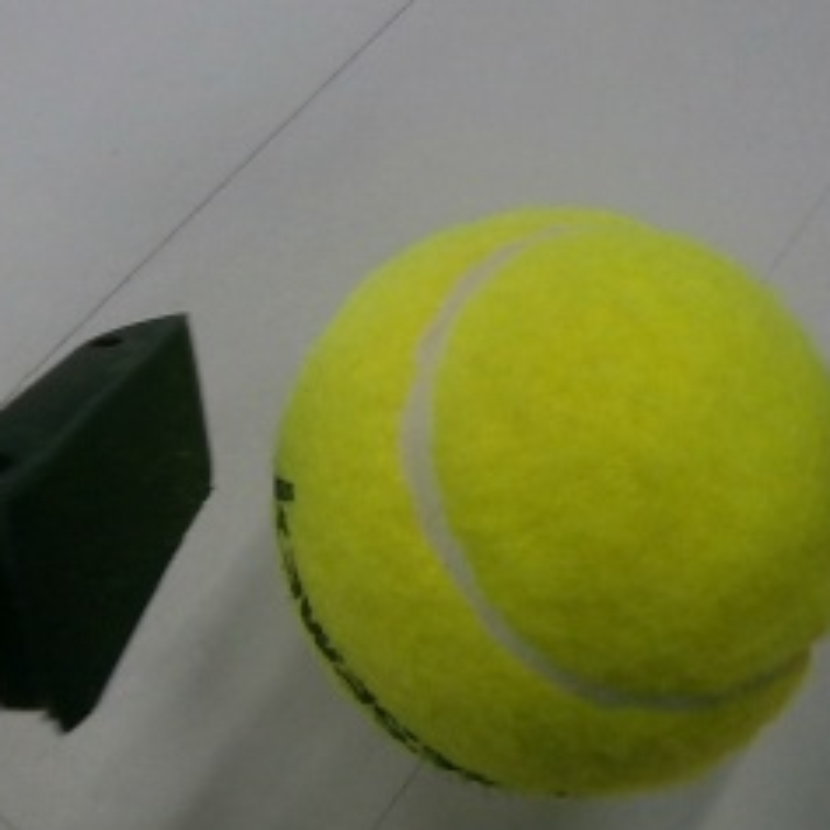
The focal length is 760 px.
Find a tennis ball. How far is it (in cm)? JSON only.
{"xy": [569, 488], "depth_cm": 6.0}
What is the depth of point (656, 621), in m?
0.061
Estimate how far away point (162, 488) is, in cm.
8.2
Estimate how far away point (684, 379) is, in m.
0.063
